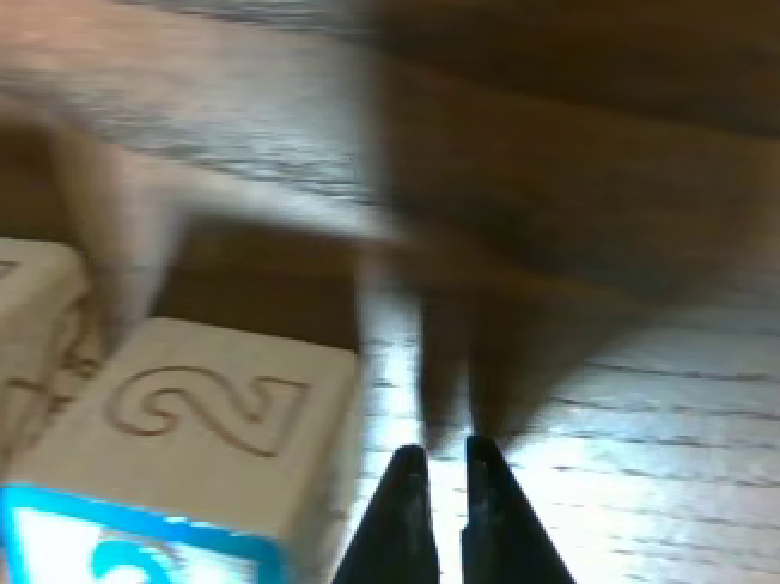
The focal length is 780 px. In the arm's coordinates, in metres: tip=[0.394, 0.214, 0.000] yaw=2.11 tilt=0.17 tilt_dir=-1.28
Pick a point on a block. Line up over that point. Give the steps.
Block: at (178, 494)
Going straight down, the gripper lands at: (433, 463)
Offset right in the image ≈ -0.021 m
Offset up in the image ≈ 0.016 m, after correcting for the viewing angle (in raw pixels, the point is below the landing spot)
Image right, in the arm's axes = (cos(yaw), sin(yaw)) = (cos(2.11), sin(2.11)) = (-0.513, 0.858)
Image up, in the arm's axes = (-sin(yaw), cos(yaw)) = (-0.858, -0.513)
Move = offset right * image right + offset up * image up = -0.021 * (-0.513, 0.858) + 0.016 * (-0.858, -0.513) = (-0.003, -0.026) m
Goal = tip + move = (0.394, 0.214) + (-0.003, -0.026) = (0.391, 0.188) m
Distance to move = sqrt((-0.003)^2 + (-0.026)^2) = 0.026 m
Already lined up (within 0.02 m)? 0.026 >= 0.02, so no
